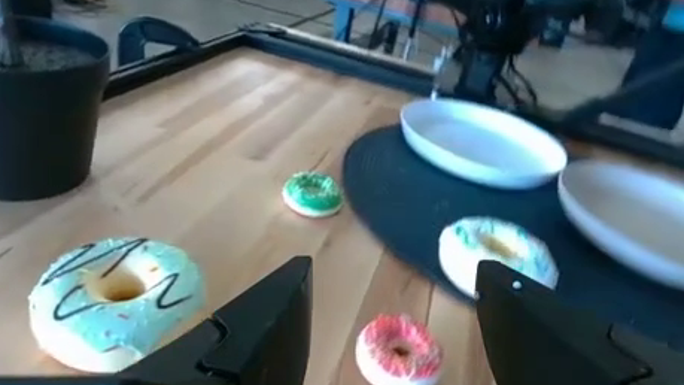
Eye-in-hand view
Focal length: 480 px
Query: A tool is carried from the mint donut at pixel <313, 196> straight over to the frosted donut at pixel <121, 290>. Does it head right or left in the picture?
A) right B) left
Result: B)
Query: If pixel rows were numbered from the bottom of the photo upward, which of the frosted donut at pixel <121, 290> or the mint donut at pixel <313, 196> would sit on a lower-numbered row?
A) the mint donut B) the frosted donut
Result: B)
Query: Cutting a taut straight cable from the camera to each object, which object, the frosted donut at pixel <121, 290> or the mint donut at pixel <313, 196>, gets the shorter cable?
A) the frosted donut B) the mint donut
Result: A)
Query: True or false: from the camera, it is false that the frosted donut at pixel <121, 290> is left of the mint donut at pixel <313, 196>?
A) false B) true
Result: A)
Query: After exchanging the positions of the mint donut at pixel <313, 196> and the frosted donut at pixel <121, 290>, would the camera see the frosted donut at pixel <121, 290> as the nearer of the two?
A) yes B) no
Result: B)
